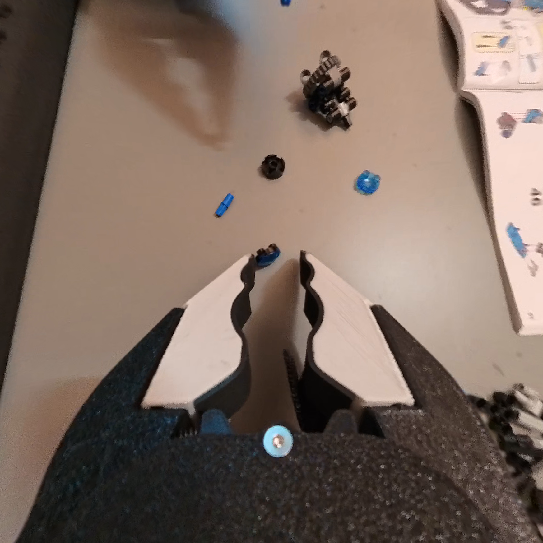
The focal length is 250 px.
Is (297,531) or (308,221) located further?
(308,221)

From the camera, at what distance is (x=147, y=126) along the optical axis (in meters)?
0.18

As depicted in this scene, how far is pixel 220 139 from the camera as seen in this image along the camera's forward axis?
182mm

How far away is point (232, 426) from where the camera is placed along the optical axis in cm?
13.7

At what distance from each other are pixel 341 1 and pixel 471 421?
1.005 ft

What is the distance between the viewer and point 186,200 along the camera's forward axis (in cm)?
17.0

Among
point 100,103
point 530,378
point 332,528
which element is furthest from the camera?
point 100,103

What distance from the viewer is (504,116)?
174mm

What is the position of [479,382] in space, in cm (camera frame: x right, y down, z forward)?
(12.5, 6.7, 14.3)

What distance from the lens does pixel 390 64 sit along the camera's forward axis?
0.20 metres

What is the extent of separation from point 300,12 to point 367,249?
0.679 ft

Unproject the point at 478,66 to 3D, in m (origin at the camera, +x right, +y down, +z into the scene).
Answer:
(0.157, -0.155, 0.190)

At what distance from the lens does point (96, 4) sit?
209mm

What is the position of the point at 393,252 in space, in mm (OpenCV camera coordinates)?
(81, -12, 163)

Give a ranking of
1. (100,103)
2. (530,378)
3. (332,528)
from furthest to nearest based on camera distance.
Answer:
(100,103) > (530,378) > (332,528)

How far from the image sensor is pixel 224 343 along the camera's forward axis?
0.08m

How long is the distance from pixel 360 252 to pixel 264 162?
0.09m

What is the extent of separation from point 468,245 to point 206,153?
190mm

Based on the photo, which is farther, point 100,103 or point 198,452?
point 100,103

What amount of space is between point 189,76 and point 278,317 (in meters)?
0.19

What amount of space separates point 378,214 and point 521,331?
0.377ft

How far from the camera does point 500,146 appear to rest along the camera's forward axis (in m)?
0.17

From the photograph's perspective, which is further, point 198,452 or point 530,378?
point 530,378
